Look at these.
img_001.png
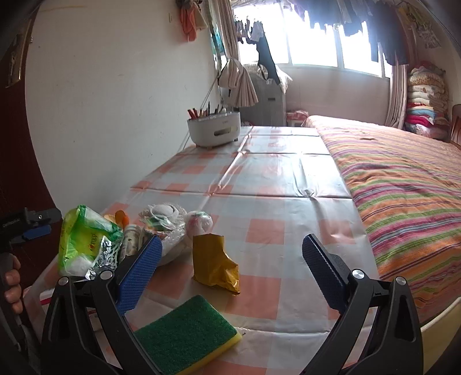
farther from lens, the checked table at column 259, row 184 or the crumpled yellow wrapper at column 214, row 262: checked table
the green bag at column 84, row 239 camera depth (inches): 8.0
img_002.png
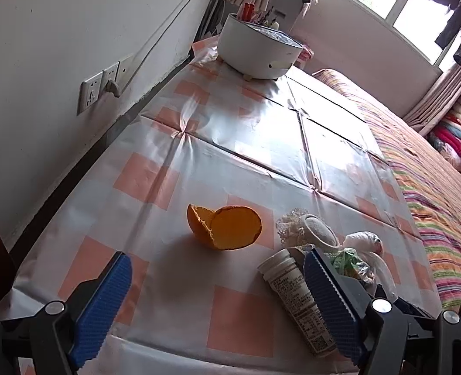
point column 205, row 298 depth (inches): 7.8
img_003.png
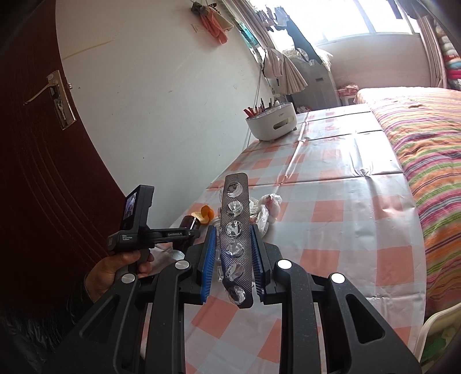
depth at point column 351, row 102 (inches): 64.2
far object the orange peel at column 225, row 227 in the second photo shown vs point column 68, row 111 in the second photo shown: point column 68, row 111 in the second photo shown
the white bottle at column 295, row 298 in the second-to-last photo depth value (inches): 8.1
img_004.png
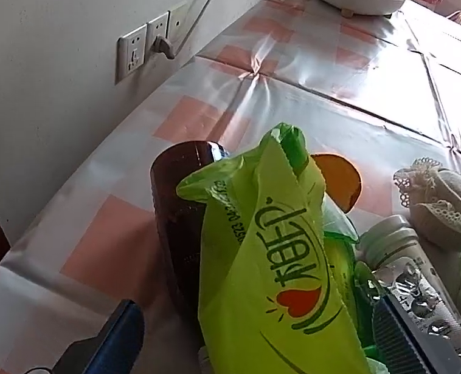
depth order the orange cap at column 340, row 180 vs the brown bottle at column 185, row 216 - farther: orange cap
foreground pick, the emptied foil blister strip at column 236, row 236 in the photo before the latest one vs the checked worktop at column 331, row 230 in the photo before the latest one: emptied foil blister strip
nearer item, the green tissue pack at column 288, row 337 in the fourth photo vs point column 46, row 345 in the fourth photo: green tissue pack at column 288, row 337 in the fourth photo
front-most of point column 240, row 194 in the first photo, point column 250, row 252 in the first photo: point column 250, row 252 in the first photo
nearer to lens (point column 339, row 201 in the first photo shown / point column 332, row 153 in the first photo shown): point column 339, row 201 in the first photo shown
